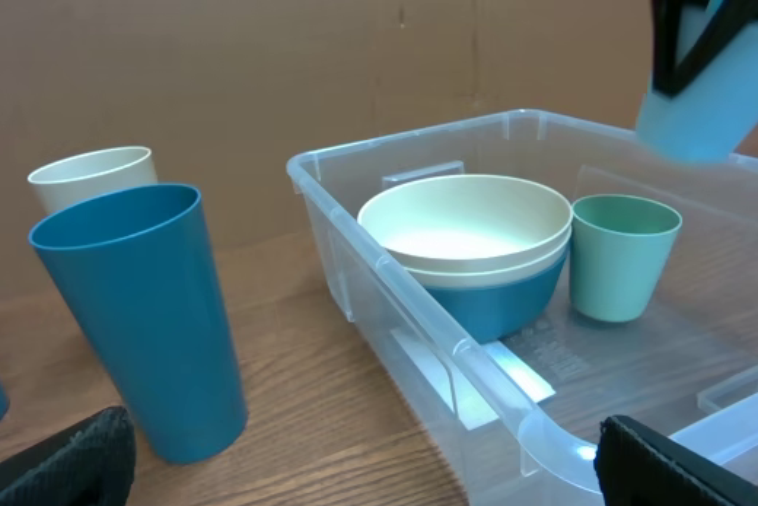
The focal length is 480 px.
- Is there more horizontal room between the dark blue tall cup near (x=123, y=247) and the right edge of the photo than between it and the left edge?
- yes
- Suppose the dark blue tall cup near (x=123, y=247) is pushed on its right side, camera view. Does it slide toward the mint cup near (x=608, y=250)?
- no
